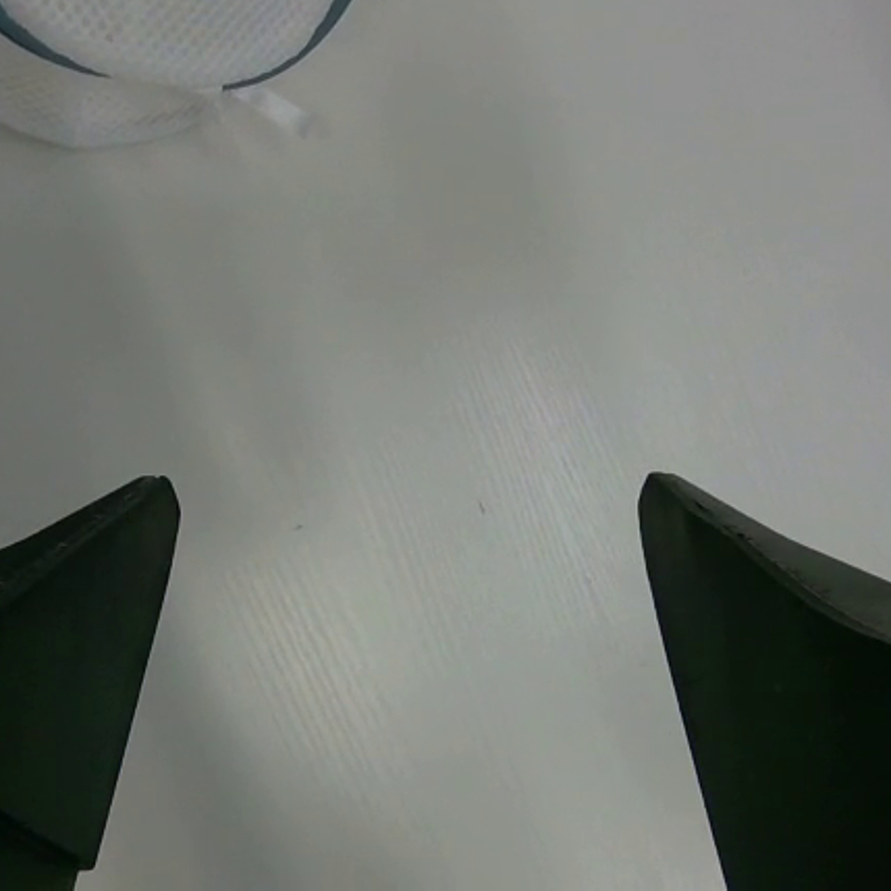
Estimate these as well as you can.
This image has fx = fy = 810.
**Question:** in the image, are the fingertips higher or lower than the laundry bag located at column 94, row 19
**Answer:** lower

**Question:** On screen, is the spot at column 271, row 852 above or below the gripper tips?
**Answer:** below

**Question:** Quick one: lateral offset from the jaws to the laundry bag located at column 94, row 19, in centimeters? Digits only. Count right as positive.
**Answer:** -9.8

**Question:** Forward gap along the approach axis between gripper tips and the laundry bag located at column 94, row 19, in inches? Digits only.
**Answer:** 6.7

